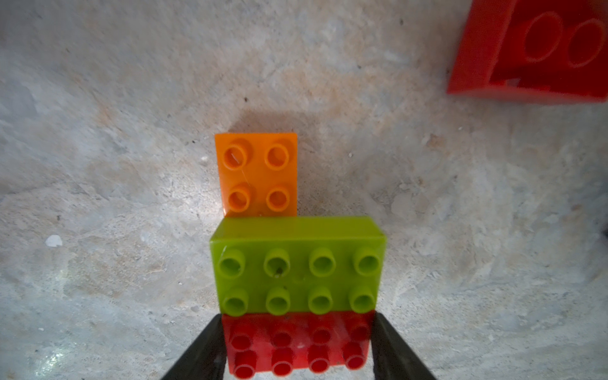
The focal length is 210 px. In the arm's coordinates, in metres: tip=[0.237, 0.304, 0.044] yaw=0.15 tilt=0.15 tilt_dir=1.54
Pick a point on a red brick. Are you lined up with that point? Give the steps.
Red brick: pixel (296, 352)
Going straight down, the gripper lands at: (296, 322)
Error right in the image ≈ 0.000 m
Error up in the image ≈ -0.007 m
Image right, in the arm's axes = (cos(yaw), sin(yaw)) = (cos(0.15), sin(0.15)) = (0.989, 0.149)
Image up, in the arm's axes = (-sin(yaw), cos(yaw)) = (-0.149, 0.989)
Move = error right × image right + error up × image up = 0.000 × (0.989, 0.149) + (-0.007) × (-0.149, 0.989) = (0.001, -0.007) m
New position = tip + move = (0.237, 0.304) + (0.001, -0.007) = (0.238, 0.297) m
Length of the move = √(0.001² + (-0.007)²) = 0.007 m
Lined up (within 0.02 m)? 0.007 < 0.02, so yes
